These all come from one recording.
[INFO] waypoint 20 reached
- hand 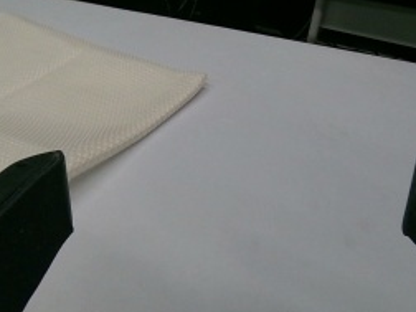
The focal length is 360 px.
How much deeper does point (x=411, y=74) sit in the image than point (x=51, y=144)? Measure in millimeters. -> 113 mm.
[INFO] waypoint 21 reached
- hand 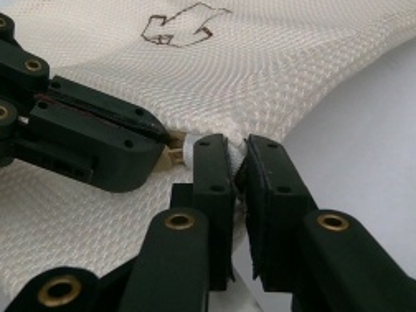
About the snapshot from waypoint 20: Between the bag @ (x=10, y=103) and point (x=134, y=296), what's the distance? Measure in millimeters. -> 219 mm.
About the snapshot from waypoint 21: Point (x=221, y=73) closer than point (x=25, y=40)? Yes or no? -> Yes.
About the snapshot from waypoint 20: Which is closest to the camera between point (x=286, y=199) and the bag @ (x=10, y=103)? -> Point (x=286, y=199).
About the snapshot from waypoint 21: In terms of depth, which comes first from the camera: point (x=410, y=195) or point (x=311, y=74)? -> Point (x=311, y=74).
